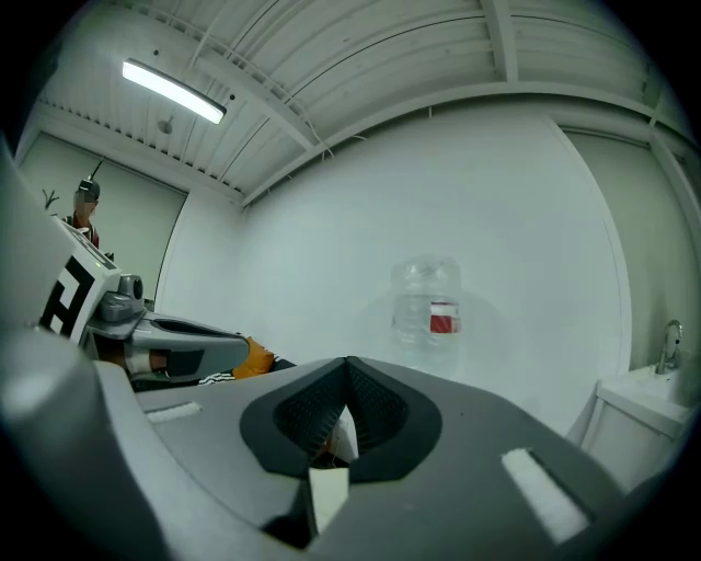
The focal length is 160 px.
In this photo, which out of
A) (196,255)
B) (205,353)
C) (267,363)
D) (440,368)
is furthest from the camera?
(196,255)

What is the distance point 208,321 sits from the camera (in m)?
1.83

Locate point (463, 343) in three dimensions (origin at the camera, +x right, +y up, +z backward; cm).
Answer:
(50.3, -28.7, -62.1)

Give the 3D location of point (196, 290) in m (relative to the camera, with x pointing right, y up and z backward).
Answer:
(-2.160, -0.170, -1.825)

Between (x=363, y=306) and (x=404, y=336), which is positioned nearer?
(x=404, y=336)

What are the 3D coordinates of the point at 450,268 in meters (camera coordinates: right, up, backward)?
(0.380, 0.037, -0.569)

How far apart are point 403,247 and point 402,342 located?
579 mm

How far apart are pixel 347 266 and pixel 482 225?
2.776ft

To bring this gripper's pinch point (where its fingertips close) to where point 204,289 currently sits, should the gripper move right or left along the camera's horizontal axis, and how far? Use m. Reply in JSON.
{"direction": "left", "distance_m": 2.093}

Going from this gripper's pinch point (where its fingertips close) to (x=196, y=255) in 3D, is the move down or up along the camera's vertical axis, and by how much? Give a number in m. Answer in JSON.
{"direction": "up", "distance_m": 0.401}

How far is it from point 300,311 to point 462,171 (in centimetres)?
153.1

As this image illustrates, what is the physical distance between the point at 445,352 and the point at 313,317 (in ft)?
2.95

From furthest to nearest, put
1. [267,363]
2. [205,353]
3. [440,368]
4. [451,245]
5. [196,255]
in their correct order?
[196,255] > [267,363] > [451,245] > [440,368] > [205,353]

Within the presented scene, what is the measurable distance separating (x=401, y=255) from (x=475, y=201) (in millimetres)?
546

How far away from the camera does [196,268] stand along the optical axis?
1912mm

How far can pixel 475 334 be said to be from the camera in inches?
23.79

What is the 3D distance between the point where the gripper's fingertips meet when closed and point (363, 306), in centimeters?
87.8

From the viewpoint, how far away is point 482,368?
1.789 ft

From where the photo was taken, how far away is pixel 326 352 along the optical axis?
3.345 feet

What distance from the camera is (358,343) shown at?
3.007 ft

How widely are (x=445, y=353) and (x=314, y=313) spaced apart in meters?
0.90

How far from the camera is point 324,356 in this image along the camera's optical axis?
1.02 m

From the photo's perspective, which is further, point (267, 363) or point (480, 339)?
point (267, 363)

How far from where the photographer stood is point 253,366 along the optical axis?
109.8cm

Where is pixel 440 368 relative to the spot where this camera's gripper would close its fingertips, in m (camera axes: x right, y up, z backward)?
(0.313, -0.252, -0.372)

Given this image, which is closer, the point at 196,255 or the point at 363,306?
the point at 363,306

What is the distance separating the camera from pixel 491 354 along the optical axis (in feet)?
1.78
